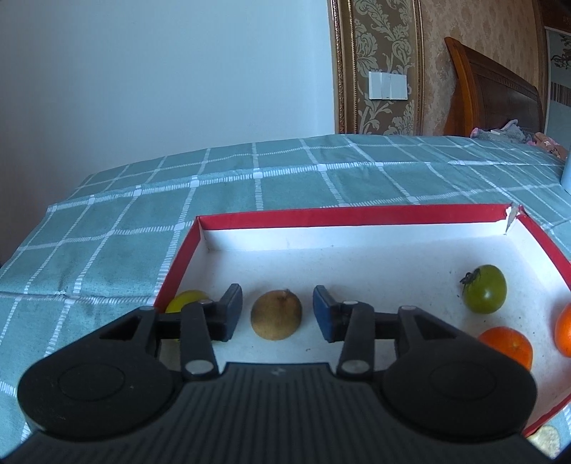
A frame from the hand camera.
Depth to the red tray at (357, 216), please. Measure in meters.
~0.210 m.

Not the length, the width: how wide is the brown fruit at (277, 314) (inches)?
~1.2 in.

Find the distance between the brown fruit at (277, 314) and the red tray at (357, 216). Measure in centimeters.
~11.0 cm.

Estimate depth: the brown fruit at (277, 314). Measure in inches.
~5.6 in.

